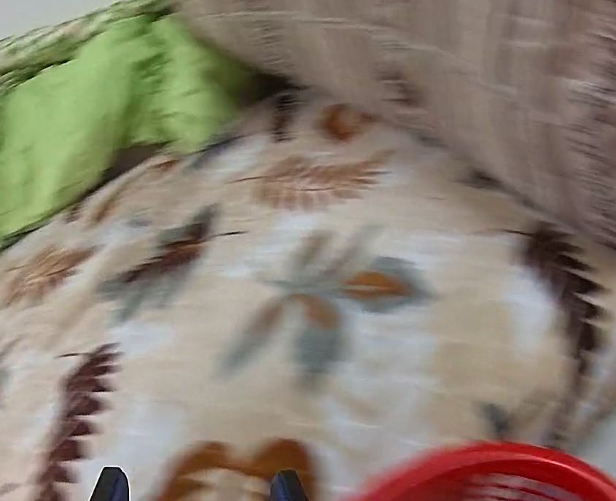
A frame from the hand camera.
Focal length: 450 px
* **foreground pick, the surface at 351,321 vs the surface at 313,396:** The surface at 313,396.
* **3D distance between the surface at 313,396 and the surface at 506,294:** 6.1 inches.
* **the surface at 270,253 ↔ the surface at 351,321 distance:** 4.7 inches.
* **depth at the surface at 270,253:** 15.5 inches.
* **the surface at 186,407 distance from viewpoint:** 10.6 inches.
